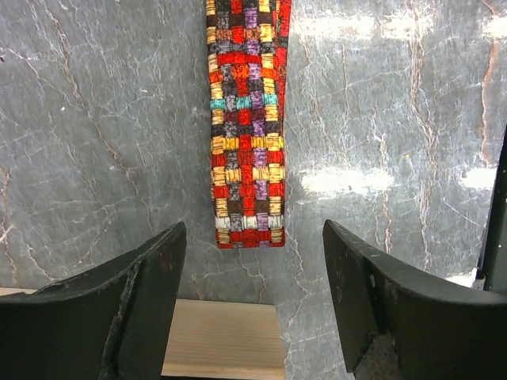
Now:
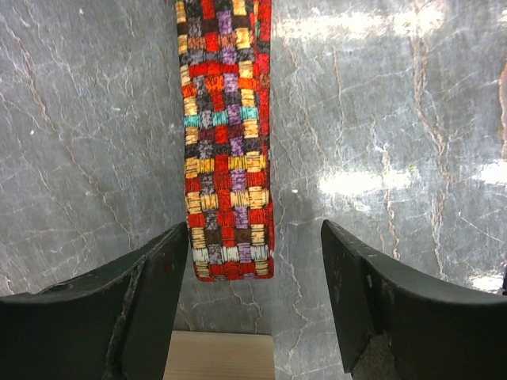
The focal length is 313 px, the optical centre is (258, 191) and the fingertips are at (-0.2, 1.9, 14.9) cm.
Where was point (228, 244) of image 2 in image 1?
[248, 214]
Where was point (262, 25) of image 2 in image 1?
[282, 22]
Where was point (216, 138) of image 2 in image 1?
[240, 120]
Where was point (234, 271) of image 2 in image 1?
[252, 239]
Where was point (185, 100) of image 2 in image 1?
[212, 85]
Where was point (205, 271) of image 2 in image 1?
[226, 237]
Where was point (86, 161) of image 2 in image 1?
[112, 137]
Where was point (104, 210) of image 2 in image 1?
[127, 184]
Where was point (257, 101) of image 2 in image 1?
[276, 89]
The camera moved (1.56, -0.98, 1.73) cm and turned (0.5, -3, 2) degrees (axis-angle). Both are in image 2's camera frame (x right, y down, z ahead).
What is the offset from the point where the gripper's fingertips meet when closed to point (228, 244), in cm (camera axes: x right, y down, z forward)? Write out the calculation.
Match in image 1: (248, 214)
Lens distortion: small
Corrected for the turn = (248, 214) rotated by (-0.5, 3, -2) degrees = (265, 217)
Parallax in x = 265 - 228 = 37 px
Pixels from centre = 265 - 258 = 7 px
Depth = (focal length × move right - pixels from centre × move ahead) / parallax = (313 × 1.56 - 7 × 1.73) / 37 = (488.28 - 12.11) / 37 = 476.17 / 37 = 12.9 cm
Right of the camera = (x - centre x) × depth / focal length = (228 - 258) × 12.9 / 313 = -1.2 cm
Down from the camera = (y - centre y) × depth / focal length = (244 - 191) × 12.9 / 313 = 2.2 cm
From the fingertips = (right, down, depth) - fingertips = (-1.2, 2.2, 12.9) - (-0.2, 1.9, 14.9) = (-1.0, 0.3, -2.0) cm
Between the fingers? maybe
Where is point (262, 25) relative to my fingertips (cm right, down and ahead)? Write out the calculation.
Match in image 1: (282, 22)
Lens distortion: small
Corrected for the turn = (282, 22) rotated by (-0.5, 3, -2) degrees = (293, 24)
Parallax in x = 293 - 262 = 31 px
Pixels from centre = 293 - 258 = 35 px
Depth = (focal length × move right - pixels from centre × move ahead) / parallax = (313 × 1.56 - 35 × 1.73) / 31 = (488.28 - 60.55) / 31 = 427.73 / 31 = 13.8 cm
Right of the camera = (x - centre x) × depth / focal length = (262 - 258) × 13.8 / 313 = 0.2 cm
Down from the camera = (y - centre y) × depth / focal length = (25 - 191) × 13.8 / 313 = -7.3 cm
From the fingertips = (right, down, depth) - fingertips = (0.2, -7.3, 13.8) - (-0.2, 1.9, 14.9) = (0.4, -9.2, -1.1) cm
Between the fingers? no
